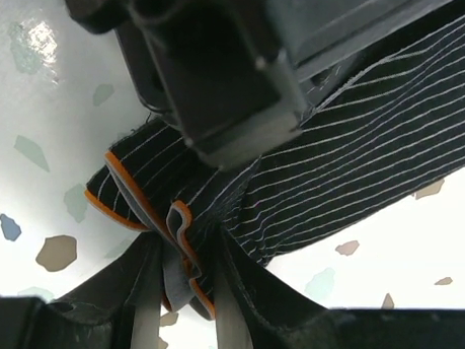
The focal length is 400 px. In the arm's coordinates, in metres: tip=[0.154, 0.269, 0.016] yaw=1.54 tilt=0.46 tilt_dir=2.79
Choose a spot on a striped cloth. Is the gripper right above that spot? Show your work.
Striped cloth: at (421, 113)
Spot straight below the gripper: (186, 233)
Error right in the image ≈ 0.087 m
Error up in the image ≈ 0.043 m
Image right, in the arm's axes = (cos(yaw), sin(yaw)) = (cos(1.54), sin(1.54)) = (0.031, 1.000)
Image up, in the arm's axes = (-sin(yaw), cos(yaw)) = (-1.000, 0.031)
Move = error right × image right + error up × image up = 0.087 × (0.031, 1.000) + 0.043 × (-1.000, 0.031) = (-0.040, 0.088) m
Target = tip + move = (0.154, 0.269) + (-0.040, 0.088) = (0.114, 0.357) m
Distance to move = √((-0.040)² + 0.088²) = 0.097 m
Lined up (within 0.02 m)? 0.097 ≥ 0.02, so no
